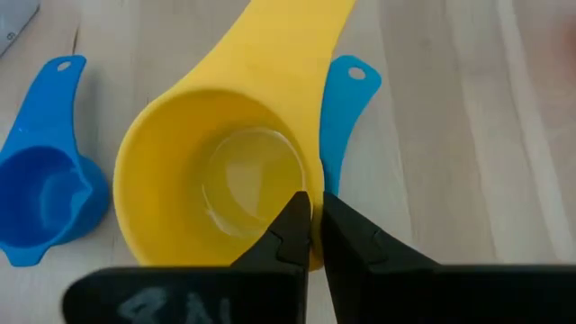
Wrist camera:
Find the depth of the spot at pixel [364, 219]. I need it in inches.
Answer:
The depth is 3.2 inches.
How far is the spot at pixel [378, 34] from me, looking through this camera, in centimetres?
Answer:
About 21.3 centimetres from the camera.
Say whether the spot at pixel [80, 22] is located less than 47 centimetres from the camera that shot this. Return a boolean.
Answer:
true
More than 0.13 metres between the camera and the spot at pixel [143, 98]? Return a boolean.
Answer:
true
